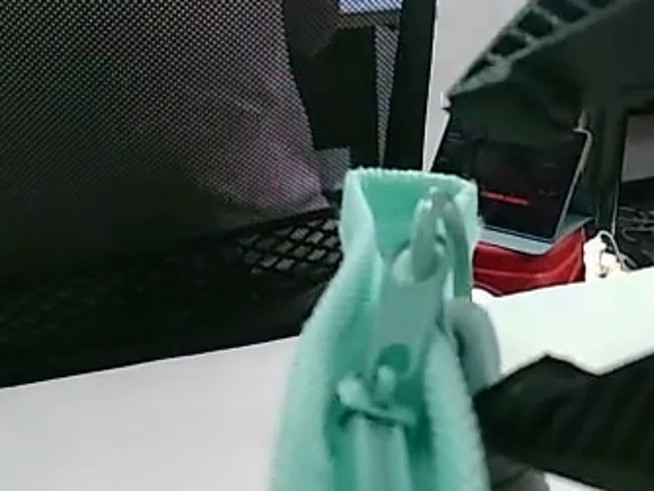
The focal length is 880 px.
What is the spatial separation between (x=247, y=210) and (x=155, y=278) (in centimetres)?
9.7

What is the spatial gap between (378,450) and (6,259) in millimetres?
709

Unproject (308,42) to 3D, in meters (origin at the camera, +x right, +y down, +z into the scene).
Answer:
(-0.014, -0.164, 0.736)

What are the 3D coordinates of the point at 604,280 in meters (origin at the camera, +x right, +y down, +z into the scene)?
(0.165, 0.020, 0.513)

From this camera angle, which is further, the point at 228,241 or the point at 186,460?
the point at 228,241

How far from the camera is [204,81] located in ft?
2.412

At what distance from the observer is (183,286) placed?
761mm

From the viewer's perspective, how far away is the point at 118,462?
0.391m

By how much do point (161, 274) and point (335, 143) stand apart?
18.7 centimetres

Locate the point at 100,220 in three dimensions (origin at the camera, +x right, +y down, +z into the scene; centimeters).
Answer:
(-18.4, -2.0, 75.9)

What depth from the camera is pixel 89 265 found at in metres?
0.750

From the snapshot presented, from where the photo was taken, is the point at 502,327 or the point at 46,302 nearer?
the point at 502,327

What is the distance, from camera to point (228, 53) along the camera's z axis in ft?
2.376

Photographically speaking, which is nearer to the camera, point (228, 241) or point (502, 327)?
point (502, 327)

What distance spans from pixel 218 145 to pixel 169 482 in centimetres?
43.1

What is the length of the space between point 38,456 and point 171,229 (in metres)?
0.378

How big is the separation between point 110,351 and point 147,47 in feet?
0.811

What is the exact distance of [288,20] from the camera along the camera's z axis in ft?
2.372

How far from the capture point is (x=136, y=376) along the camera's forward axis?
0.444 meters

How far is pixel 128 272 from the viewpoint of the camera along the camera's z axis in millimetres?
749

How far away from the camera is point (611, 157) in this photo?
2043 millimetres
